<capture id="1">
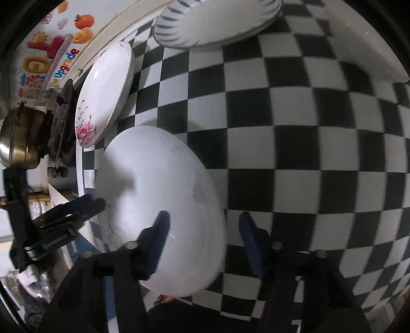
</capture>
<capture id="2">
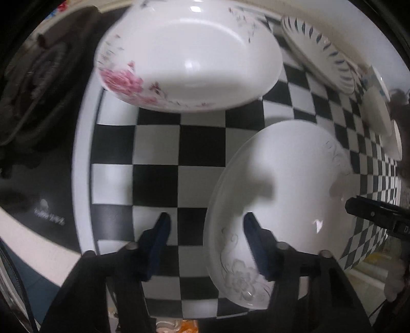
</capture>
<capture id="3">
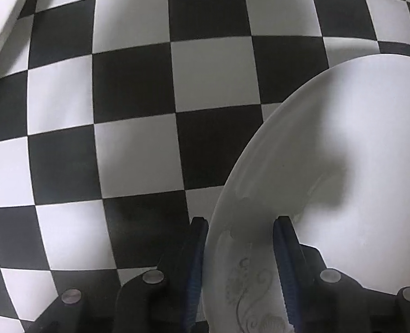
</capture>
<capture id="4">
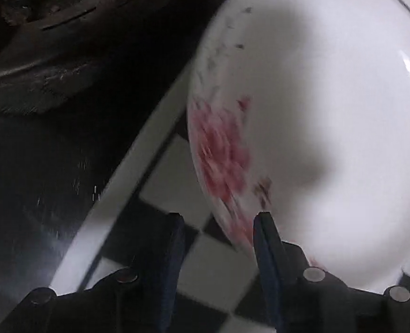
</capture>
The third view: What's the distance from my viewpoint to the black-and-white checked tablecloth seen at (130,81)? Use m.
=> 0.137 meters.
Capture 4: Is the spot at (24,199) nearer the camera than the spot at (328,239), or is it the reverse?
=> The spot at (24,199).
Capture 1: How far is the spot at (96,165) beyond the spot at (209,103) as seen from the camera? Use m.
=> 0.098 meters.
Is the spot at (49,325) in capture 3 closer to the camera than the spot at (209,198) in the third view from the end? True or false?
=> True.
